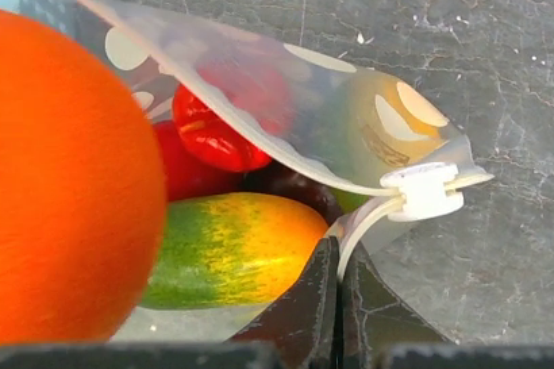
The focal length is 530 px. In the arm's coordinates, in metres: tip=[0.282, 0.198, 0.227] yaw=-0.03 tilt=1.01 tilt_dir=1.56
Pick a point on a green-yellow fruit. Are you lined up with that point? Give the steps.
Green-yellow fruit: pixel (233, 249)
Spot straight below the gripper: (349, 248)
Error right in the picture ~ -0.053 m
Error up in the picture ~ -0.002 m
Picture right, in the arm's axes = (cos(yaw), sin(yaw)) = (cos(-0.03), sin(-0.03)) = (1.000, -0.030)
Picture up, in the arm's axes = (-sin(yaw), cos(yaw)) = (0.030, 1.000)
Move = error right * picture right + error up * picture up = -0.053 * (1.000, -0.030) + (-0.002) * (0.030, 1.000) = (-0.053, 0.000) m
Goal = tip + move = (0.282, 0.198) + (-0.053, 0.000) = (0.229, 0.198) m
Distance to move = sqrt((-0.053)**2 + 0.000**2) = 0.053 m
Lined up (within 0.02 m)? 0.053 >= 0.02, so no
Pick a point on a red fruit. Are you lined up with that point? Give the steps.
Red fruit: pixel (214, 137)
Spot straight below the gripper: (349, 248)
Error right in the picture ~ -0.068 m
Error up in the picture ~ 0.055 m
Picture right, in the arm's axes = (cos(yaw), sin(yaw)) = (cos(-0.03), sin(-0.03)) = (1.000, -0.030)
Picture up, in the arm's axes = (-sin(yaw), cos(yaw)) = (0.030, 1.000)
Move = error right * picture right + error up * picture up = -0.068 * (1.000, -0.030) + 0.055 * (0.030, 1.000) = (-0.066, 0.057) m
Goal = tip + move = (0.282, 0.198) + (-0.066, 0.057) = (0.216, 0.255) m
Distance to move = sqrt((-0.066)**2 + 0.057**2) = 0.087 m
Lined up (within 0.02 m)? 0.087 >= 0.02, so no
